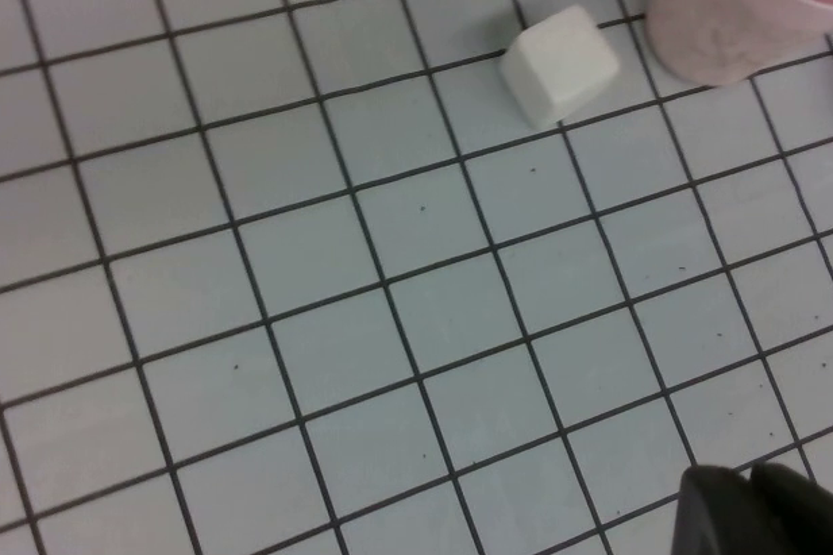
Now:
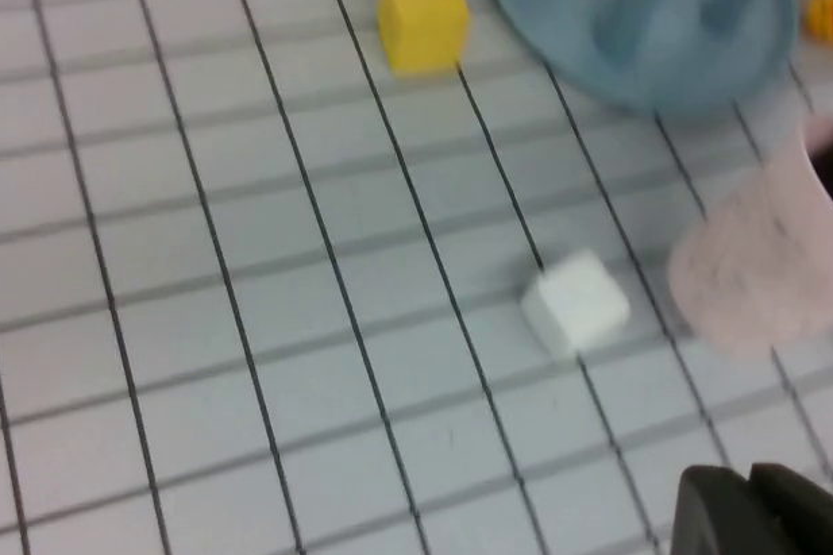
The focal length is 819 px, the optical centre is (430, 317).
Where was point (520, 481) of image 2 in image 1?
[494, 247]
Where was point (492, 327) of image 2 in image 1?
[468, 92]
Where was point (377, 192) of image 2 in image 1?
out of view
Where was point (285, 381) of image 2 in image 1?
[250, 151]
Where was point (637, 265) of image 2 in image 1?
[627, 22]
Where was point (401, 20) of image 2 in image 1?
out of view
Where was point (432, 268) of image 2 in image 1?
[403, 26]
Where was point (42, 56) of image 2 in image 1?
out of view
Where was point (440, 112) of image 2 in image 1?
out of view
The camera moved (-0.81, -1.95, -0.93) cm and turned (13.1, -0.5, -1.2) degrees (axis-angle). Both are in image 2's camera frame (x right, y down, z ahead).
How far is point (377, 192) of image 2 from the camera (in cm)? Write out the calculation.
Same point in image 1: out of view, so can't triangulate
Estimated depth ≈ 41.5 cm
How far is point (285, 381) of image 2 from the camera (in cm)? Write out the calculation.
Same point in image 1: (250, 151)
Lens distortion: small
With the camera's turn undone = (250, 151) rotated by (-13.1, 0.5, 1.2) degrees = (263, 337)
Parallax in y = 337 - 381 = -44 px
Pixels from centre = 337 - 317 = 20 px
Depth = (focal length · move down - pixels from centre · move ahead) / parallax = (819 · (-1.95) - 20 · (-0.93)) / (-44) = (-1597.05 - (-18.6)) / (-44) = -1578.45 / (-44) = 35.9 cm
